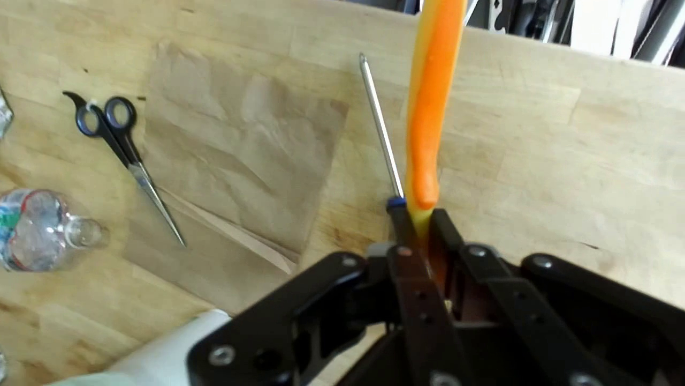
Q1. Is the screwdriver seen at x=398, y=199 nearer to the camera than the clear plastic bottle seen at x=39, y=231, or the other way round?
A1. screwdriver

